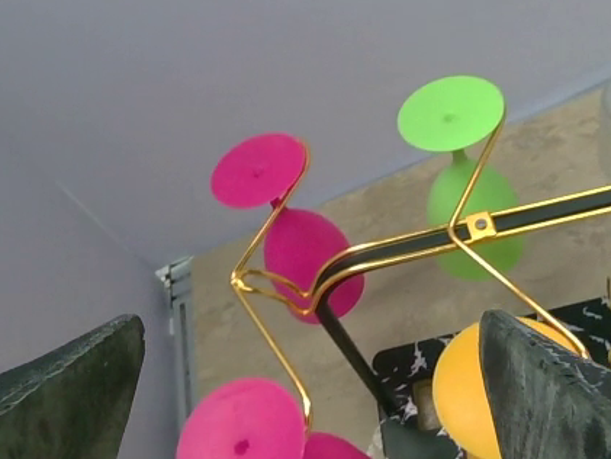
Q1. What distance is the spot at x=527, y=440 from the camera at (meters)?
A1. 0.109 m.

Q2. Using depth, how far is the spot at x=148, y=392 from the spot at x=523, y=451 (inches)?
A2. 25.4 in.

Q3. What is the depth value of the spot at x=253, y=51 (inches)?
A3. 25.1 in.

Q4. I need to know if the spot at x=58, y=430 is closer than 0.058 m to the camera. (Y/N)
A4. N.

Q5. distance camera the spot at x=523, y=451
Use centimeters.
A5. 11.2 cm.

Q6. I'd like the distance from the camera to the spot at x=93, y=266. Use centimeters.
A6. 71.1 cm.

